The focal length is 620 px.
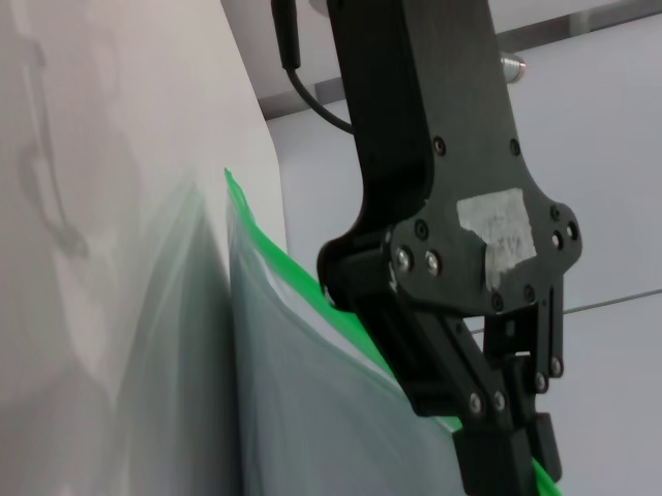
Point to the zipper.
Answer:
[279, 254]

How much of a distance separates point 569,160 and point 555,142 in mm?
34

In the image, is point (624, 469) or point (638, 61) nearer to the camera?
point (624, 469)

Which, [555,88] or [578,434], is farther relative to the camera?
[555,88]

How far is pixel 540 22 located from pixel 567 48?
67 mm

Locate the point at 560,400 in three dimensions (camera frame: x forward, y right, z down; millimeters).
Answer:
(466, 164, 112)

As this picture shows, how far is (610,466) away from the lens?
0.428 metres

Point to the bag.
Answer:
(300,382)

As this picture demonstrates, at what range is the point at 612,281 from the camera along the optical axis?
1.738 ft

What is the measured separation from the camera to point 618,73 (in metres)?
0.728

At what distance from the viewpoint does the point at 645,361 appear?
0.472 meters

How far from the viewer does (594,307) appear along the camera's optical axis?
513mm

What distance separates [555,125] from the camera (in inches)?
27.22

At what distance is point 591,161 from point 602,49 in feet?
0.699

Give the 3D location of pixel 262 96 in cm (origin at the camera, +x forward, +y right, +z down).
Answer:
(85.6, -10.3, -20.9)

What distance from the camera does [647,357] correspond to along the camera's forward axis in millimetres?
474

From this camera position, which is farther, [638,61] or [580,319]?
[638,61]

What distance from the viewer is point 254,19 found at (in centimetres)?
77.0

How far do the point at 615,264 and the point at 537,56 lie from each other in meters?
0.357
